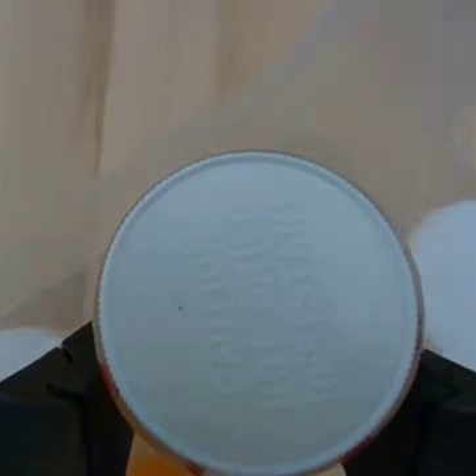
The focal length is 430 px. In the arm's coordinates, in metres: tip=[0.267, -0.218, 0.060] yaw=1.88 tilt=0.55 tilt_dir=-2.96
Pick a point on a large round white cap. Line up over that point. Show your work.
Large round white cap: pixel (258, 311)
Spot straight below the gripper: (231, 317)
Error right in the image ~ -0.004 m
Error up in the image ~ -0.001 m
Image right, in the arm's axes = (cos(yaw), sin(yaw)) = (cos(1.88), sin(1.88)) = (-0.304, 0.953)
Image up, in the arm's axes = (-sin(yaw), cos(yaw)) = (-0.953, -0.304)
Move = error right * image right + error up * image up = -0.004 * (-0.304, 0.953) + (-0.001) * (-0.953, -0.304) = (0.002, -0.004) m
Goal = tip + move = (0.267, -0.218) + (0.002, -0.004) = (0.269, -0.222) m
Length of the move = sqrt(0.002**2 + (-0.004)**2) = 0.004 m
Lined up before the move (within 0.02 m)? 0.004 < 0.02, so yes
